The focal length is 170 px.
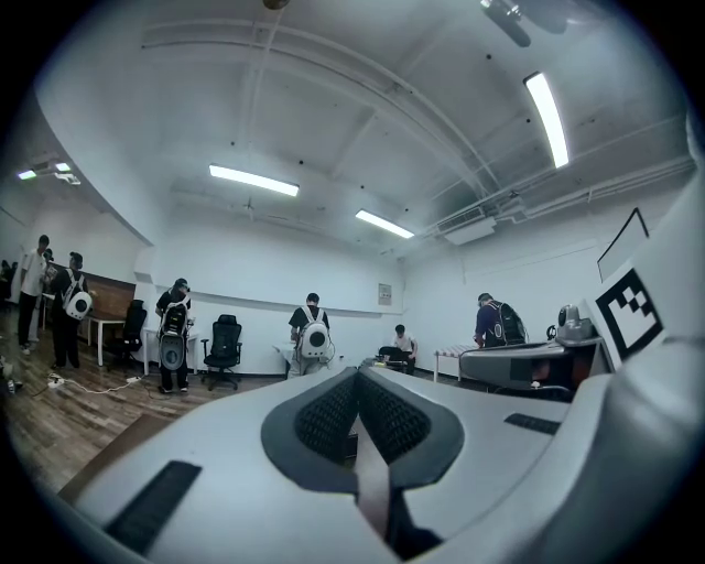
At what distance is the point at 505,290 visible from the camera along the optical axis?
2.711m

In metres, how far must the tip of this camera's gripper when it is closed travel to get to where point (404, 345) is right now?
3.961

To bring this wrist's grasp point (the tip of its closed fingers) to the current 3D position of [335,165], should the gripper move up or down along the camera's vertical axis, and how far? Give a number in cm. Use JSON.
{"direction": "up", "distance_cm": 204.2}

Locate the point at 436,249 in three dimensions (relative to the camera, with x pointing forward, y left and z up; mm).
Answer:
(4285, -2220, 925)

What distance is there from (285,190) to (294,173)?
2.367 ft

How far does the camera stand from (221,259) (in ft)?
9.635

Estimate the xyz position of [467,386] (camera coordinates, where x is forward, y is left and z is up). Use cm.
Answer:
(270.5, -226.9, -210.2)

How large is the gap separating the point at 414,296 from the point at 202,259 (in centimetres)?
536.7

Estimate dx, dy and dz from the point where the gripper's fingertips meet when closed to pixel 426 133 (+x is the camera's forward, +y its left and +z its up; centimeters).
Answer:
(159.9, -95.0, 207.9)

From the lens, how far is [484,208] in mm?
2620

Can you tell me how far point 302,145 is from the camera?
207.7cm

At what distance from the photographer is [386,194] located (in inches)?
121.47

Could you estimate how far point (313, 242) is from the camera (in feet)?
13.157

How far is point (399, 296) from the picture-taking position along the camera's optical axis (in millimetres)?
5043

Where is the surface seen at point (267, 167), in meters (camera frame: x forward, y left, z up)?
(2.392, 1.563, 2.030)

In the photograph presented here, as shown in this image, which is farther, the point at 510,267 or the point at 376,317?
the point at 376,317

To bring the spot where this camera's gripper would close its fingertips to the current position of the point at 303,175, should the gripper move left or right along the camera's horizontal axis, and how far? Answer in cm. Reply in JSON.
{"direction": "left", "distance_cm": 95.1}

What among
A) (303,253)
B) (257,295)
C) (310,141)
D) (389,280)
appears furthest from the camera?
(389,280)

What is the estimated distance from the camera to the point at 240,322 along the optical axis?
298.5 centimetres

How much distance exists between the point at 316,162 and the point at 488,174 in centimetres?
303.5

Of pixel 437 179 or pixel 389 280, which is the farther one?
pixel 389 280

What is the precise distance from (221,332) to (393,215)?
438.6 cm

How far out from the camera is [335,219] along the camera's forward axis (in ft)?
12.683

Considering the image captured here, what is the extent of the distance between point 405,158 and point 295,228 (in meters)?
2.845

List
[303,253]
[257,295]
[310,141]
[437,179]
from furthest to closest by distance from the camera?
[303,253] > [257,295] > [437,179] > [310,141]

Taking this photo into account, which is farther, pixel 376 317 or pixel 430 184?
pixel 376 317

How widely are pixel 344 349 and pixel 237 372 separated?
2473 millimetres
